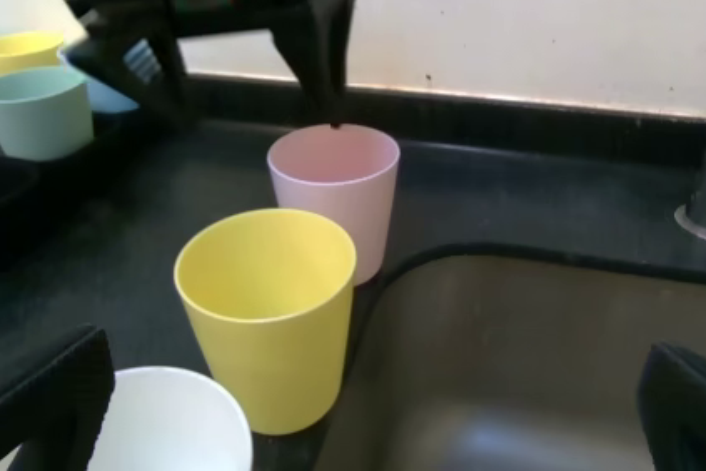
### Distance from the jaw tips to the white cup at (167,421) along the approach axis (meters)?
0.04

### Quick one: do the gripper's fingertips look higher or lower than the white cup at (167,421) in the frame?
Higher

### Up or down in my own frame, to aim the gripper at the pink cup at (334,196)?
down

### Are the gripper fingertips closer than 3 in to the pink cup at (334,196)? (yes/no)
No

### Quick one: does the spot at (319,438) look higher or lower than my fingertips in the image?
Lower

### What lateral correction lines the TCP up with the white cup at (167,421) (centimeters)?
left 7

